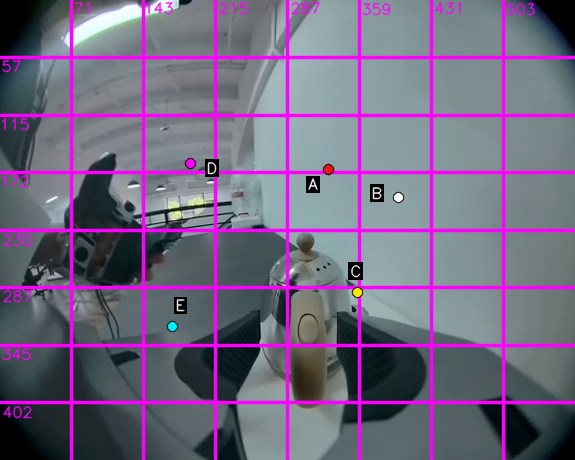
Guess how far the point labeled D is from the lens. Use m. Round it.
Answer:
4.57 m.
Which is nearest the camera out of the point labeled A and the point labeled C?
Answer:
The point labeled C.
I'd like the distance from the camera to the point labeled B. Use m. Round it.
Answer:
0.27 m.
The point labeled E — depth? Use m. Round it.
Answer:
0.27 m.
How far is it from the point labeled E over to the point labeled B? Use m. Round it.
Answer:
0.61 m.
